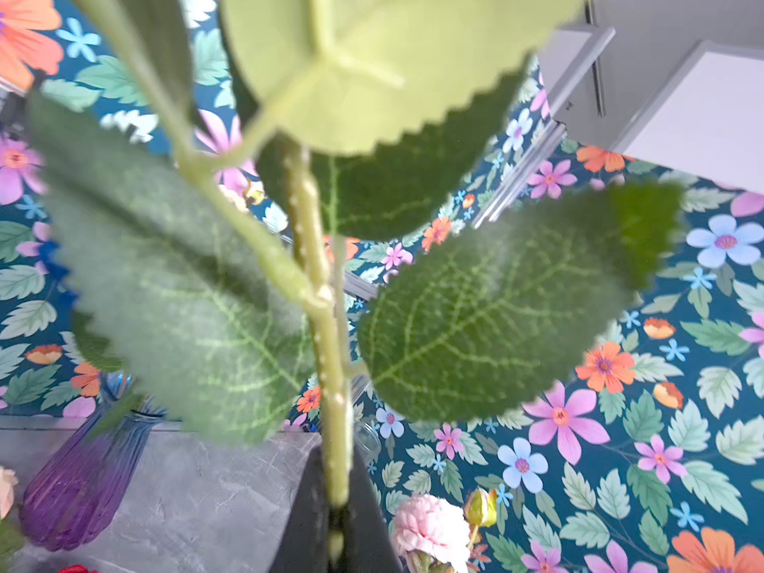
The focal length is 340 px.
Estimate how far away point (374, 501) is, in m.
0.071
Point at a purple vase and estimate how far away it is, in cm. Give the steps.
Position in the image: (74, 495)
Opposite edges: (61, 447), (125, 492)
Apparent span = √((125 − 61)² + (492 − 447)²) = 78 px
Actual span ≈ 9.5 cm
Depth = focal length × actual span / apparent span = 340 × 9.5 / 78 = 41.4 cm
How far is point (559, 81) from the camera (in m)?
0.892
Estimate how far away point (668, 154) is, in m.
0.698
